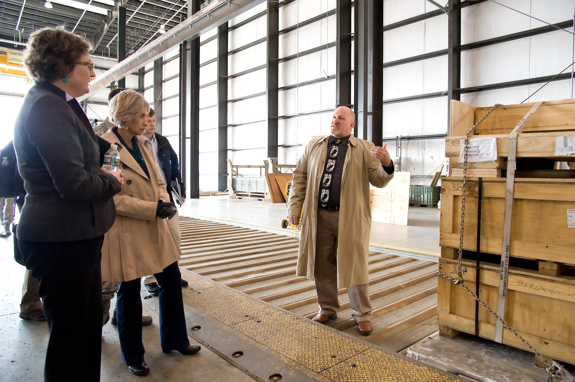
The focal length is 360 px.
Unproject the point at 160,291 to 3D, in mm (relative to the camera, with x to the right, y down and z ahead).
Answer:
(-849, 673, 2398)

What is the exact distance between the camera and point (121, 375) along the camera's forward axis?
2156 millimetres

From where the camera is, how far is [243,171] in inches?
812

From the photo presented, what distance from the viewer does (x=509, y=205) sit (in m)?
2.38

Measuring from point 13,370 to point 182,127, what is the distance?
15250mm

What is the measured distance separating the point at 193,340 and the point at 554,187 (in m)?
2.60

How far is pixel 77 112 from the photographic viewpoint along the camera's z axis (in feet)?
5.53

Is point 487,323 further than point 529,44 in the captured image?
No

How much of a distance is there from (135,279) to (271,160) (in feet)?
39.2

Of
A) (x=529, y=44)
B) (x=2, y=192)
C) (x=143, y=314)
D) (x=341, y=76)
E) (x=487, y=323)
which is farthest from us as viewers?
(x=341, y=76)

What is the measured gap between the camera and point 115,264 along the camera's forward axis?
2.05 metres

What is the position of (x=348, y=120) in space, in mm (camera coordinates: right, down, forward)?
(524, -615, 3113)

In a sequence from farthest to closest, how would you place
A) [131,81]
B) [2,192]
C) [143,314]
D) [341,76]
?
[131,81] → [341,76] → [143,314] → [2,192]

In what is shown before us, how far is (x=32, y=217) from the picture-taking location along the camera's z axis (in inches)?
58.7

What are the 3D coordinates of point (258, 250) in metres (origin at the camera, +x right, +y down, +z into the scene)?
(-0.45, 0.95, 5.66)

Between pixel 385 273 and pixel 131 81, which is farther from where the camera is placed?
pixel 131 81

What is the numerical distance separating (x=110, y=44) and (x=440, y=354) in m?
28.2

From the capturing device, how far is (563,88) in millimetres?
9859

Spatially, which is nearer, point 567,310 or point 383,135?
point 567,310

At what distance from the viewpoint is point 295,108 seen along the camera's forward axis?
1703cm

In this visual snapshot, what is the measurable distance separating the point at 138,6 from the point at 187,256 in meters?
18.8

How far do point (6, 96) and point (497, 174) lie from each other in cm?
2792

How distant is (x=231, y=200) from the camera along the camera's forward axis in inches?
582
